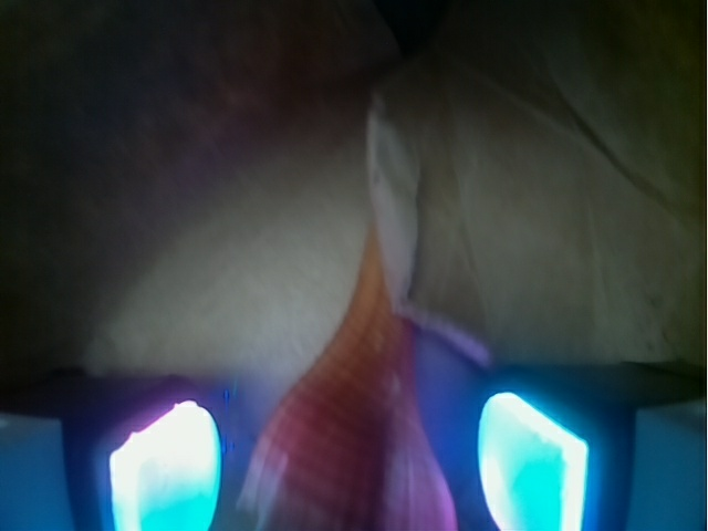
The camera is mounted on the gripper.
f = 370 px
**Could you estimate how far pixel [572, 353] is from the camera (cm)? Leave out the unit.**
6.9

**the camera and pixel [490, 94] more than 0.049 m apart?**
Yes.

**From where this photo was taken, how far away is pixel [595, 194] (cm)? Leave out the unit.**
7.5

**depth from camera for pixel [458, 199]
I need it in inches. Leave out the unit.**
3.1

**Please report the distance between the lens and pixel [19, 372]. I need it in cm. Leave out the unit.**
7.9

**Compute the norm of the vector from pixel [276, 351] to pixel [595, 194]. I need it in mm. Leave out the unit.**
76

